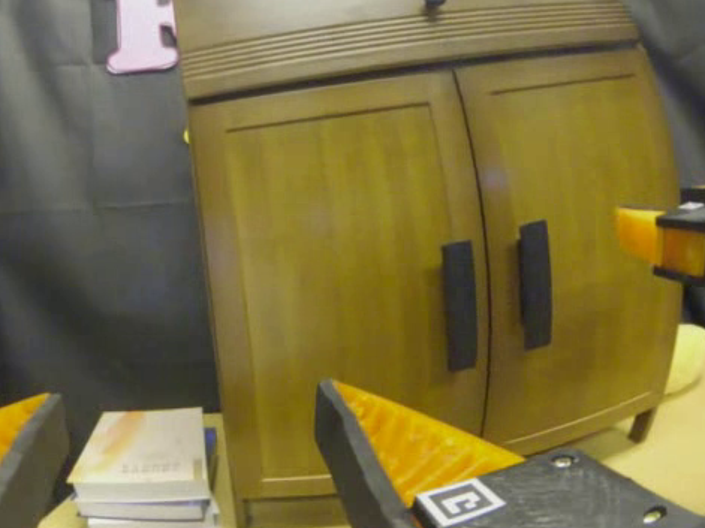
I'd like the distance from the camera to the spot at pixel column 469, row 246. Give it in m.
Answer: 0.477 m
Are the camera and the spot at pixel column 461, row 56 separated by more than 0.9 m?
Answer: no
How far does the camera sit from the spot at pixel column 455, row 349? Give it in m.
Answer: 0.487 m
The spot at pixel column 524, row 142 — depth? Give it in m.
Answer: 0.497 m
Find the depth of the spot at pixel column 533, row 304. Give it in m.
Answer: 0.484 m
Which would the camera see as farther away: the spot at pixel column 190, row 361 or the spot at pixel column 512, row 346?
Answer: the spot at pixel column 190, row 361
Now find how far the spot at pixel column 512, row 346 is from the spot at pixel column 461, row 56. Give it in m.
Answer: 0.360 m
